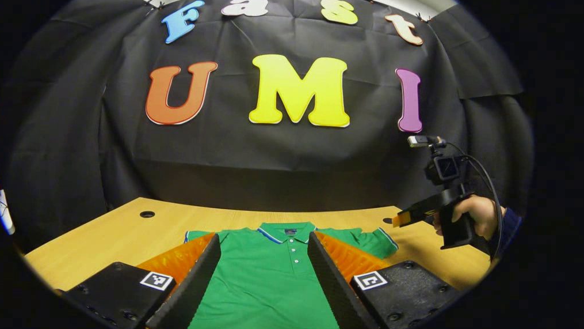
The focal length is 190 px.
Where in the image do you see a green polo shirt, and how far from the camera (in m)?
[264, 289], 0.234 m

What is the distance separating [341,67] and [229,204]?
70.5 cm

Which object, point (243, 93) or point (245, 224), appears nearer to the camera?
point (245, 224)

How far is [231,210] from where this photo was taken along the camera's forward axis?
581 mm

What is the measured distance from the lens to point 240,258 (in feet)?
1.034

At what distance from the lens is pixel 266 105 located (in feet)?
1.932

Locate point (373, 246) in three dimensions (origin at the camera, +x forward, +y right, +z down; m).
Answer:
(0.376, 0.205, 0.224)

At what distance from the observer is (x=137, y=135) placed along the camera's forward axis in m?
0.508

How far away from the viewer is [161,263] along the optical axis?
7.5cm

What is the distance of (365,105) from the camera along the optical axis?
1.964 ft

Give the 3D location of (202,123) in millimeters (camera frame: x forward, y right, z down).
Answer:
(565, -306, -163)

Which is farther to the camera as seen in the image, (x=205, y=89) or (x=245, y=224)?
(x=205, y=89)

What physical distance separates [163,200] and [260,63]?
698mm

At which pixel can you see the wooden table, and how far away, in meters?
(132, 238), 0.284 meters

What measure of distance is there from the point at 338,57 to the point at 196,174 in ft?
2.393

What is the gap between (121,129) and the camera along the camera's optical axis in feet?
1.576

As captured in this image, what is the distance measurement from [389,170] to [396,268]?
2.066 ft

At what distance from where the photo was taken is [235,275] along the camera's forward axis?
261 mm
